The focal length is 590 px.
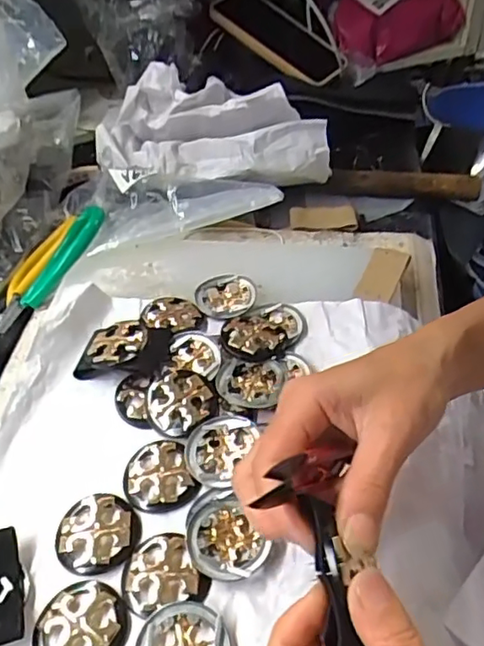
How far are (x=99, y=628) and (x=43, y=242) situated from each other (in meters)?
0.362

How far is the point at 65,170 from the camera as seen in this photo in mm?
642

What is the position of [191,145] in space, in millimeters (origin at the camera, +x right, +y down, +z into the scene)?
(-44, -158, 545)

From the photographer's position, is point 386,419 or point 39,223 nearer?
point 386,419

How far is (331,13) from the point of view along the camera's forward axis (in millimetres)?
757

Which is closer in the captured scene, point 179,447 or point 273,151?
point 179,447

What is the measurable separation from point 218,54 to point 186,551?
58.9 centimetres

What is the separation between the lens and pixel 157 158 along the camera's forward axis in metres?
0.544

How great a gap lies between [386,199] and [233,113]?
0.551 feet

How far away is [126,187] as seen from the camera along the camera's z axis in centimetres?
51.3

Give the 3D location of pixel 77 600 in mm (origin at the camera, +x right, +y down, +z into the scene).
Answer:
(-83, 140, 295)

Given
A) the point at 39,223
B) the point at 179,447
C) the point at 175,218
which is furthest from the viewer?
the point at 39,223

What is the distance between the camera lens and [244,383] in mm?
381

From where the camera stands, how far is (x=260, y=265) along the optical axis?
467 millimetres

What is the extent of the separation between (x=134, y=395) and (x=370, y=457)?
0.184m

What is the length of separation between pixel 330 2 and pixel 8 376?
615 mm

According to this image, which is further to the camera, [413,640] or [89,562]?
[89,562]

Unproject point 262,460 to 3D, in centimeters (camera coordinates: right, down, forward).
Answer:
(0.9, 5.7, 24.3)

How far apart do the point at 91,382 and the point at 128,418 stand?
0.143ft

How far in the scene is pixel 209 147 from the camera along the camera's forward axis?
54.4cm

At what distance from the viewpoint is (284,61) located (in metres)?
0.712

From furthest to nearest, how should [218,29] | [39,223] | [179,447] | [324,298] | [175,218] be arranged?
1. [218,29]
2. [39,223]
3. [175,218]
4. [324,298]
5. [179,447]

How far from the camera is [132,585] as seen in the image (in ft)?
0.967
